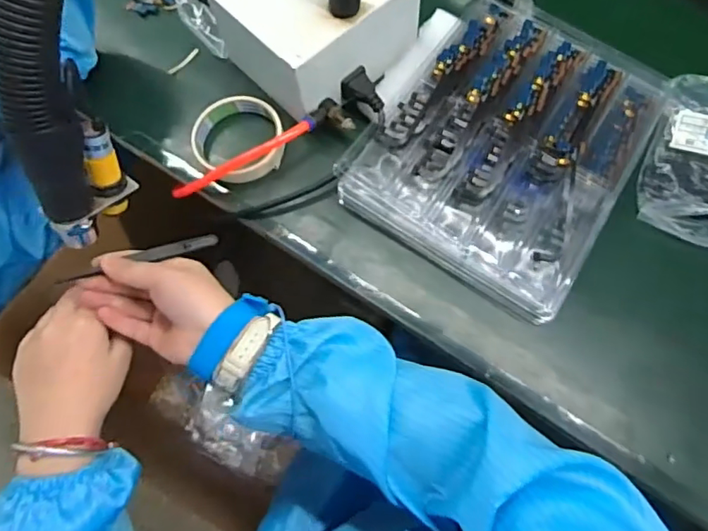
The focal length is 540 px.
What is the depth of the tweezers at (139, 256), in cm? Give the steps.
Edges: (65, 279), (218, 242)
Real size across the view ~ 12.1 cm
Apparent size = sqrt((218 - 65)**2 + (279 - 242)**2) = 157 px
Depth = focal length * real size / apparent size = 540 * 12.1 / 157 = 41.6 cm
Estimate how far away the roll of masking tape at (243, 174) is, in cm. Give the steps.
Edges: (191, 130), (283, 130)
Real size across the view ~ 9.3 cm
Apparent size = 283 - 191 = 92 px
Depth = focal length * real size / apparent size = 540 * 9.3 / 92 = 54.6 cm
